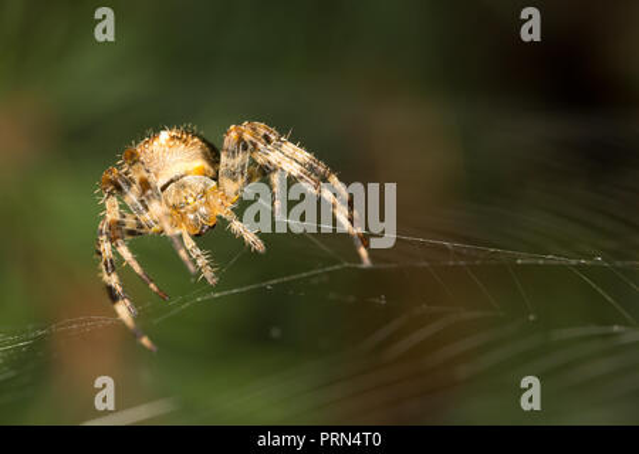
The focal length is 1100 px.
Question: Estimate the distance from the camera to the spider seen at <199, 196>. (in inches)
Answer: Approximately 3.6 inches

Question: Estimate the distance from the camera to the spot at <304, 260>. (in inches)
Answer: Approximately 3.3 inches

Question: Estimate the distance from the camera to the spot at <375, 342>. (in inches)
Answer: Approximately 3.2 inches

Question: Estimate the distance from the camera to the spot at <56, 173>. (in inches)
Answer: Approximately 4.1 inches

